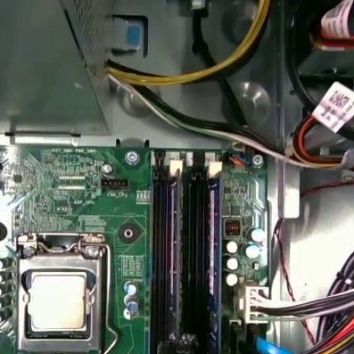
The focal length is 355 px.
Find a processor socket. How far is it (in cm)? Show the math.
Pixel: (59, 300)
Endpoints: (57, 272), (57, 331)
Size in pixels = 331 − 272 = 59 px
Real size ≈ 3.3 cm
Distance = focal length × real size ÷ size in pixels = 355 × 3.3 ÷ 59 = 19.9 cm
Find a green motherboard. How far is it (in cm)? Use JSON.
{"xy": [76, 192], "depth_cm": 20.2}
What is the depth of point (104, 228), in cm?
20.2
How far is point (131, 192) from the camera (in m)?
0.203
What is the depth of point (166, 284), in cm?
19.8
